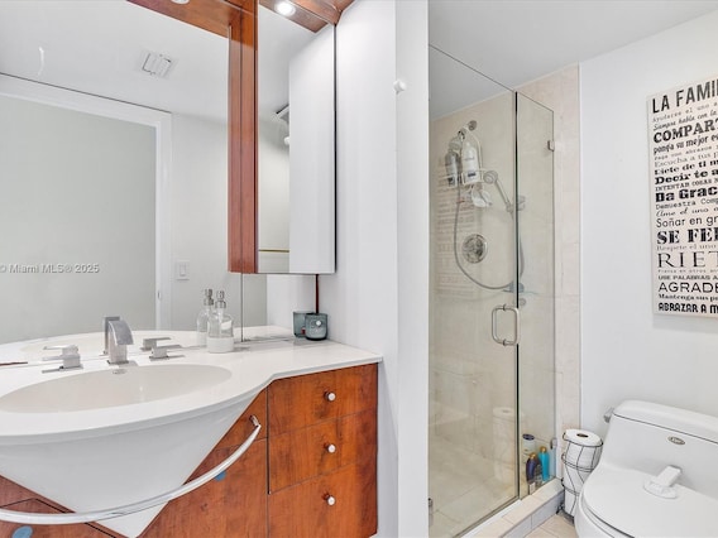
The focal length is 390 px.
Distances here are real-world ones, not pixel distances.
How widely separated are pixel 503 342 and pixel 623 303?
60 centimetres

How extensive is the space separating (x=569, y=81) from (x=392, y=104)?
52.4 inches

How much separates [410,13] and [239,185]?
0.81 m

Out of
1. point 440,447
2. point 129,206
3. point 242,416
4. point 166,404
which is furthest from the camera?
point 440,447

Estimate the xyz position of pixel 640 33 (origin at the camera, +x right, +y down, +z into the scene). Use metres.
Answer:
(1.24, -1.04, 1.80)

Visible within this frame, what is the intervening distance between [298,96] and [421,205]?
627 millimetres

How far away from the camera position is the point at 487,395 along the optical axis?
1.78m

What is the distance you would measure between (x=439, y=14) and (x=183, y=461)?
5.73 ft

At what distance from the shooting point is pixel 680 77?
175 cm

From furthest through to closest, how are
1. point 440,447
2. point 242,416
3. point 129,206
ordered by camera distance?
point 440,447 > point 129,206 > point 242,416

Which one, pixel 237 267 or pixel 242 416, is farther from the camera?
pixel 237 267

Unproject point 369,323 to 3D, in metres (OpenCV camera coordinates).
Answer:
(0.04, 0.19, 1.37)

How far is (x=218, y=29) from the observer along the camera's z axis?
4.52 ft

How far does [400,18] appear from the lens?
4.19 ft

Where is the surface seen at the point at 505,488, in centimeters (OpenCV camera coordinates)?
(66, 99, 182)

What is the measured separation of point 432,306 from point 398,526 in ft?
2.38

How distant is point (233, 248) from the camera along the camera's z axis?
1412mm

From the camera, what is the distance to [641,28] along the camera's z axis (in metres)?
1.76

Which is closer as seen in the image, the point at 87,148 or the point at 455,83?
the point at 87,148

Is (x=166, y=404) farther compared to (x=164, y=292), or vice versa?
(x=164, y=292)

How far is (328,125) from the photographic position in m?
1.52

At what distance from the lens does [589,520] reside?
1346 millimetres

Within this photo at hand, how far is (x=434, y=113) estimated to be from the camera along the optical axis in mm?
1471
